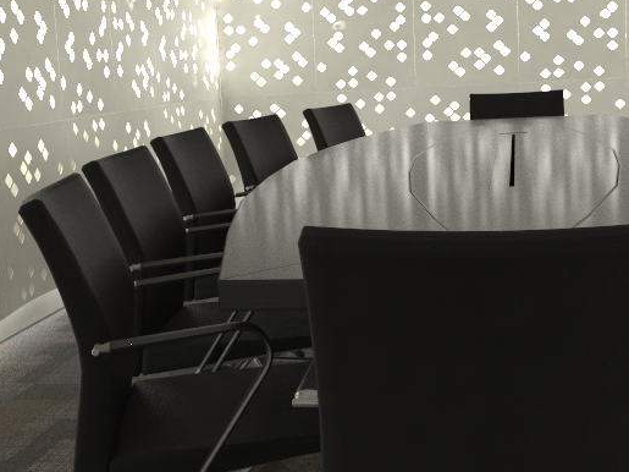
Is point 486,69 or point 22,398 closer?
point 22,398

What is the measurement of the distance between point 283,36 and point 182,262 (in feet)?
14.8

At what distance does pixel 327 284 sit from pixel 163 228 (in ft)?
4.50

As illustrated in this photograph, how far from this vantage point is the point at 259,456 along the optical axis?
1.59 metres

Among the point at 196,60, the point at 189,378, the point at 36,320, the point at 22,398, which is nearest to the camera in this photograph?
the point at 189,378

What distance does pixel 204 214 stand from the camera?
9.29ft

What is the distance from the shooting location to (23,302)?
3.96 metres

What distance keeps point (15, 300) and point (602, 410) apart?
10.0ft

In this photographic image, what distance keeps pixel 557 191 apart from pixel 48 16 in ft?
8.79

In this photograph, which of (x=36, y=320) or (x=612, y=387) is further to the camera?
(x=36, y=320)

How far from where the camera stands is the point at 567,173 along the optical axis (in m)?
2.41

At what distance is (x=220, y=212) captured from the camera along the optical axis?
2823 millimetres

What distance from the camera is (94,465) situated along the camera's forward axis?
157 centimetres

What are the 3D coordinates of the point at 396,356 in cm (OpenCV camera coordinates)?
(9, 13, 115)

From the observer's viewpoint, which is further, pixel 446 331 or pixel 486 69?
pixel 486 69

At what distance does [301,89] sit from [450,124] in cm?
224

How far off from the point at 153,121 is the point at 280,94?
1359 mm

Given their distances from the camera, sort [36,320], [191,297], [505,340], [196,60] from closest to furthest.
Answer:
[505,340] → [191,297] → [36,320] → [196,60]

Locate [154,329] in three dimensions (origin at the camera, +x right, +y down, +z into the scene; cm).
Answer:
(-35, 20, 233)

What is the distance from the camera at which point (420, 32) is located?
633cm

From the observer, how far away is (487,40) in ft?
20.5

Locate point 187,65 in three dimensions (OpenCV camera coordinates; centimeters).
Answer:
(-70, -94, 595)

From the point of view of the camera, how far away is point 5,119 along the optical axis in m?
3.79
